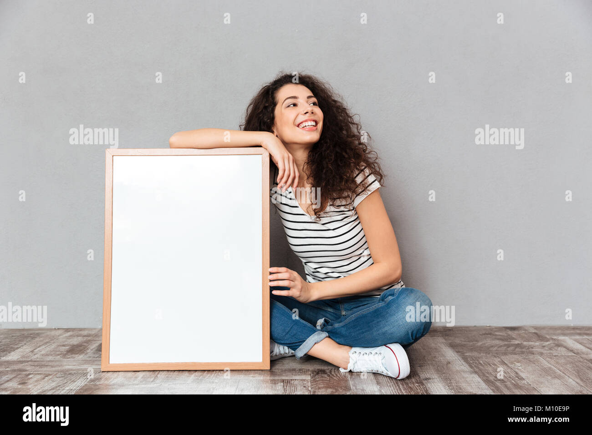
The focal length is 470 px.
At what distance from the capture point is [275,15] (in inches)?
74.4

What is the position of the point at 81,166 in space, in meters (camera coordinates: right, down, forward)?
(-0.88, -0.21, 1.92)

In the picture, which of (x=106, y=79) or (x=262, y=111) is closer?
(x=262, y=111)

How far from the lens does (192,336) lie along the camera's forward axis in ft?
4.44

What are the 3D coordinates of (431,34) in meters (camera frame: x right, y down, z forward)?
(0.55, -0.74, 1.89)

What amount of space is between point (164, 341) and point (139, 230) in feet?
1.08

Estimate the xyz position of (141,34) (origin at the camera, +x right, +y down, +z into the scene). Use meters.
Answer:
(-0.62, -0.74, 1.90)

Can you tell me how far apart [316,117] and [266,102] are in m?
0.20

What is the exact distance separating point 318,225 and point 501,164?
0.92 meters

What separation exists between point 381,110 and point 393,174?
26cm

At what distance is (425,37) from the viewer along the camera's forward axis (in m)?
1.89

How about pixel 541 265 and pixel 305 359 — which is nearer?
pixel 305 359

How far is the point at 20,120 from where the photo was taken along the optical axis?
1.91m

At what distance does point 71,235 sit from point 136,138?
0.48 meters

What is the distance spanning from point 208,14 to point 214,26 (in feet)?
0.17

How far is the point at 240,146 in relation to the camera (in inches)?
55.6

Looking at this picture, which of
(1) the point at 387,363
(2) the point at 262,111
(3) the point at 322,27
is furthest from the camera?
(3) the point at 322,27

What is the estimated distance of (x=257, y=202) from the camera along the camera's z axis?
1.36 m

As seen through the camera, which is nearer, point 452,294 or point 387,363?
point 387,363

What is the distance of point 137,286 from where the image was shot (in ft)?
4.46

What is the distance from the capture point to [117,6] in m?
1.89

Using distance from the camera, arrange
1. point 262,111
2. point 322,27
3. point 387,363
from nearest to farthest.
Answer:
point 387,363 → point 262,111 → point 322,27

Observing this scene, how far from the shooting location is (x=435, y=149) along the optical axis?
1.91 metres
